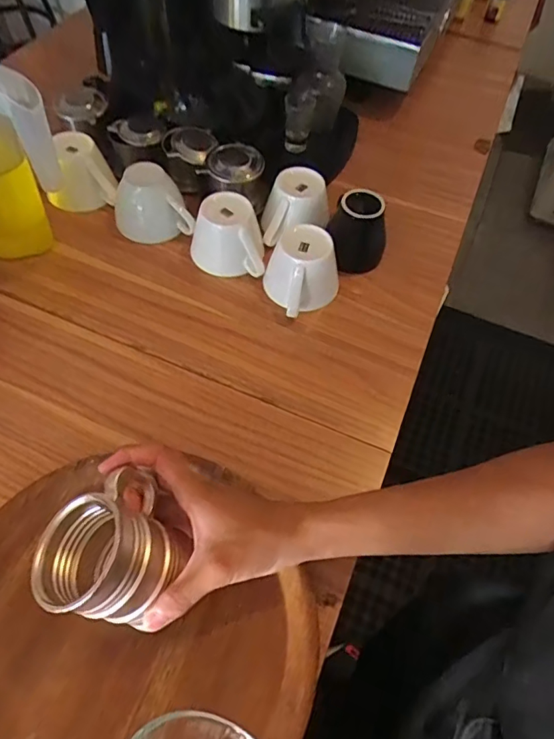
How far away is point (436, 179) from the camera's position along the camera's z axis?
28.63 inches

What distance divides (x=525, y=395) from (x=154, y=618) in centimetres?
162.2

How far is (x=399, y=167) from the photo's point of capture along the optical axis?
791 mm

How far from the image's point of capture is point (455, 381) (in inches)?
67.19

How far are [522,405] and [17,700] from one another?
5.363ft

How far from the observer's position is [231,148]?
2.129ft

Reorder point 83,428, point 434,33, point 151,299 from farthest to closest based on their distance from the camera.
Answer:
point 434,33
point 151,299
point 83,428

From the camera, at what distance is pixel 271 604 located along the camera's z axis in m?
0.403

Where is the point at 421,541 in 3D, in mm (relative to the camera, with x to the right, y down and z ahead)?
(108, 128, 368)

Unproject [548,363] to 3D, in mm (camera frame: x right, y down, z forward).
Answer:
(959, -22, 1747)

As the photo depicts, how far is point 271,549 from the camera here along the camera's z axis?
34.6 centimetres

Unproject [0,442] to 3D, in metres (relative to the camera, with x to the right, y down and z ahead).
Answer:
(-0.265, 0.069, 0.474)

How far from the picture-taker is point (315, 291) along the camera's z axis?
0.569 meters

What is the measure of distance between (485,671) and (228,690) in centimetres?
19.3

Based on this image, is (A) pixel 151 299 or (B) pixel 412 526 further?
(A) pixel 151 299

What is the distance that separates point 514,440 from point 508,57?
1120 millimetres

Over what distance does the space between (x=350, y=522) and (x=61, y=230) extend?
50.8cm

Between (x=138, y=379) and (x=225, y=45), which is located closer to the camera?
(x=138, y=379)

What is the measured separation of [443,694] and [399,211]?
0.555m

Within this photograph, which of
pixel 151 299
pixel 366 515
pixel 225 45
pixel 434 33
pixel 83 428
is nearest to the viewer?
pixel 366 515

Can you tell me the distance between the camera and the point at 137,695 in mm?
367

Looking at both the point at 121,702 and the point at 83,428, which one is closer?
the point at 121,702

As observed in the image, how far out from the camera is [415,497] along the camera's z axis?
1.197ft
